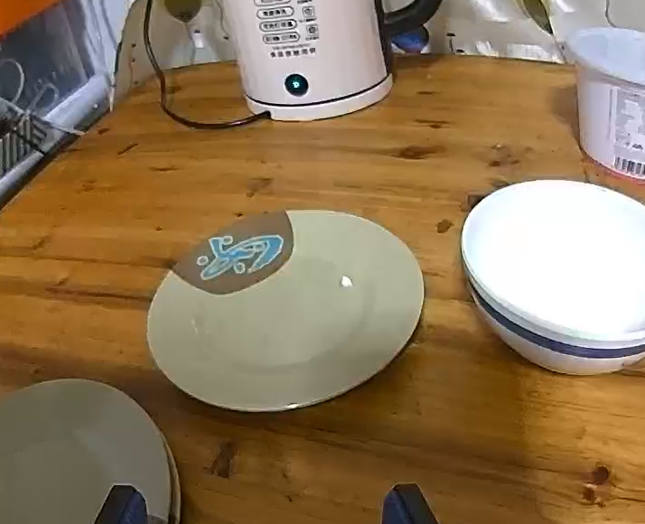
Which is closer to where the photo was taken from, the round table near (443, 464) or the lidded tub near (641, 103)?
The round table.
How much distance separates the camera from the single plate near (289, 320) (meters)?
0.296m.
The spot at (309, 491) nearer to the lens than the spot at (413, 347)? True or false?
True.
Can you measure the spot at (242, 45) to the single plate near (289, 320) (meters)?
0.293m.
